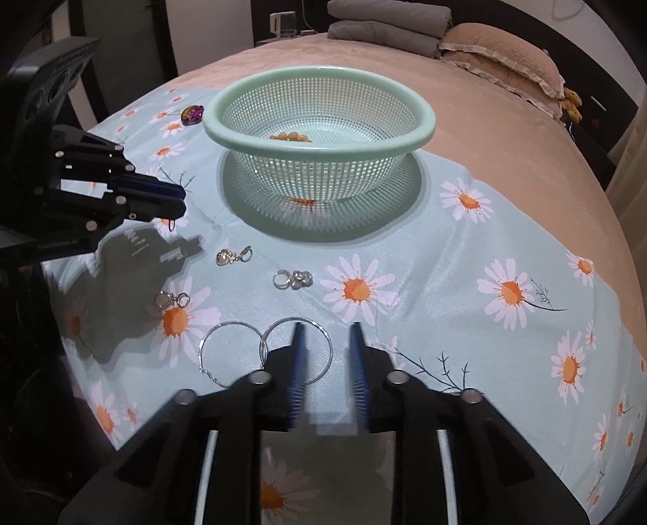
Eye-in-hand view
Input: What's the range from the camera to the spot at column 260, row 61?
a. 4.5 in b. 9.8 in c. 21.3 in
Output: c
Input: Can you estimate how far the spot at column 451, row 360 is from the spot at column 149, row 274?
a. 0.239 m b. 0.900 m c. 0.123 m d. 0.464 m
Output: a
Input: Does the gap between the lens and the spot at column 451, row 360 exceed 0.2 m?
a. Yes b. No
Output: b
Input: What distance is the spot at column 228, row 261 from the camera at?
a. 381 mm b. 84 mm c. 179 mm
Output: c
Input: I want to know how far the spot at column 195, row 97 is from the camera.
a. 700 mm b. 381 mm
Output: b
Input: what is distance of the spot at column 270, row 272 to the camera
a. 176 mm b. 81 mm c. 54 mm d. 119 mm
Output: a
